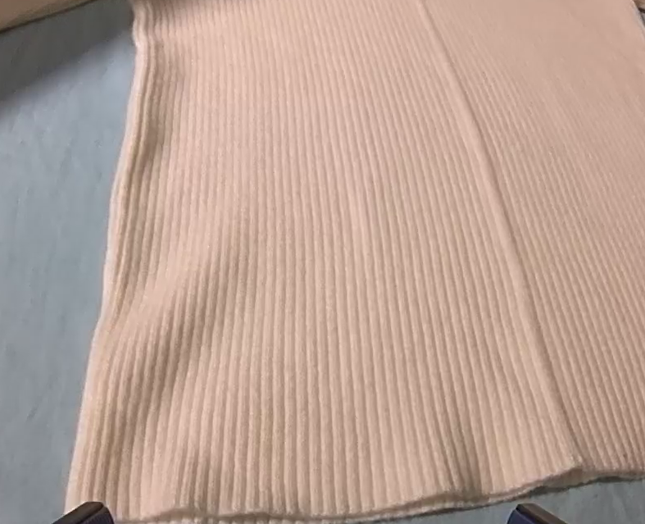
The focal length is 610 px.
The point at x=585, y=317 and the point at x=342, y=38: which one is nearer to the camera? point at x=585, y=317
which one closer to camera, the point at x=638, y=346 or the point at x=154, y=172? point at x=638, y=346
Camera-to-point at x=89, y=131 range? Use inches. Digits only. 11.8
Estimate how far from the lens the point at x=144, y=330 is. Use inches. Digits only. 8.7
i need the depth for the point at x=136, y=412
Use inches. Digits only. 8.0
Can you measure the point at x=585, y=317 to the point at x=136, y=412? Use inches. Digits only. 7.1
